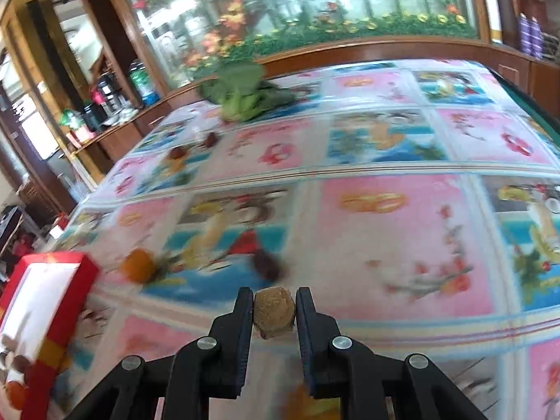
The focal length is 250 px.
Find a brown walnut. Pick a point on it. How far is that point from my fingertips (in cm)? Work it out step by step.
Where the fingertips would meet: at (276, 298), depth ~ 12.9 cm
Brown walnut: at (274, 311), depth ~ 11.4 cm
Ahead = object depth - fingertip depth = 11.4 - 12.9 = -1.5 cm
Right of the fingertips ~ -0.1 cm
Down from the fingertips ~ 0.2 cm
Straight-line distance = sqrt(ahead**2 + right**2 + down**2) = sqrt((-1.5)**2 + (-0.1)**2 + 0.2**2) = 1.5 cm
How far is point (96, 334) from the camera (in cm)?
17.6
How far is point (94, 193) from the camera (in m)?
0.400
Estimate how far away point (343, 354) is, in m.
0.071
